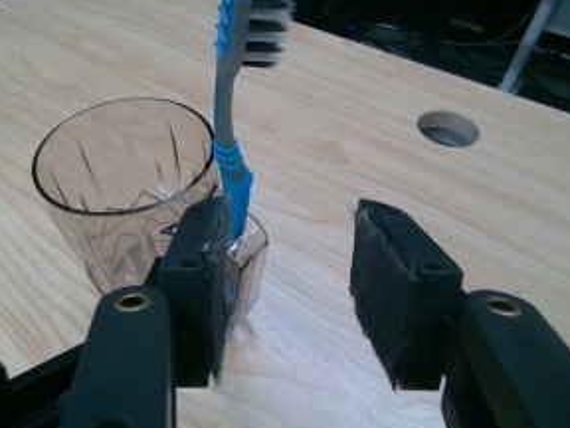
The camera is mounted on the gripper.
[request] hey which is further back, point (458, 56) or the blue toothbrush at (230, 131)
[reply] point (458, 56)
[request] Depth comparison between point (274, 4) and point (475, 127): which is farther?
[reply] point (475, 127)
[request] the depth at point (539, 193)?
[reply] 31.9 cm
[request] Tell me the distance from the camera to point (16, 224).
[reply] 27.9 cm
[request] Is point (521, 276) nearer to the point the photo was taken from than point (390, 316)? (Y/N)
[reply] N
[request] Using depth, how far is the blue toothbrush at (230, 131) from point (16, 224)?
[reply] 22.2 cm
